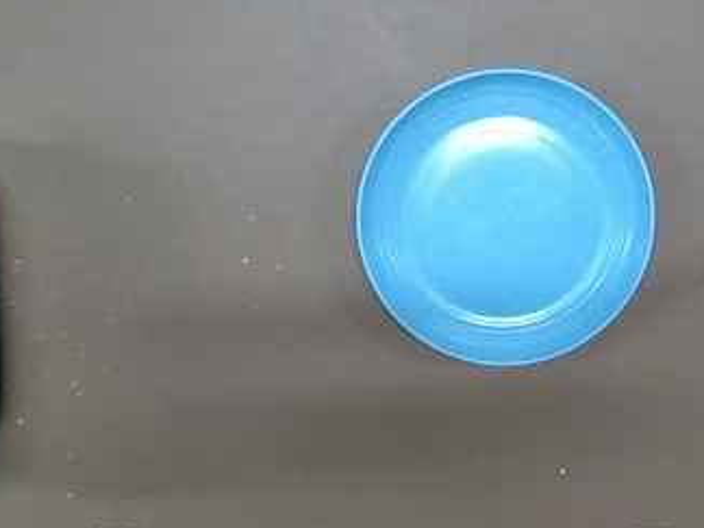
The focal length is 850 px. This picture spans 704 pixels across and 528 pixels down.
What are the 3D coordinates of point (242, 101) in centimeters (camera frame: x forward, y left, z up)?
(58.0, 7.3, 11.1)

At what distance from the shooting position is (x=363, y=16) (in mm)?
564

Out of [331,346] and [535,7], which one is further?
[331,346]

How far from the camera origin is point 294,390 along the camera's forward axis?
607mm

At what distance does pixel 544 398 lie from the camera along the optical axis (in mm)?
593

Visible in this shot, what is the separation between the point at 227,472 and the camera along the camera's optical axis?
0.620m

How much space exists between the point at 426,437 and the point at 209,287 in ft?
0.611

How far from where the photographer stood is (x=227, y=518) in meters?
0.625

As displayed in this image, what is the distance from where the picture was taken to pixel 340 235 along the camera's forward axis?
0.588 meters

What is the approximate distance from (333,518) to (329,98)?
299 millimetres

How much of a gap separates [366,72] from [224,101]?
0.322 feet

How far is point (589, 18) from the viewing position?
1.809ft

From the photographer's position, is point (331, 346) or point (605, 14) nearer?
point (605, 14)

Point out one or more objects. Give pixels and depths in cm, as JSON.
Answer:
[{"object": "blue plate", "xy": [507, 214], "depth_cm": 56.8}]

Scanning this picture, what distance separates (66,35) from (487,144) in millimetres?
294

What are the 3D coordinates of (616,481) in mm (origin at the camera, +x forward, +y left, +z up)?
(597, -191, -157)

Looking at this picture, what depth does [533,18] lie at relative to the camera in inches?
21.84
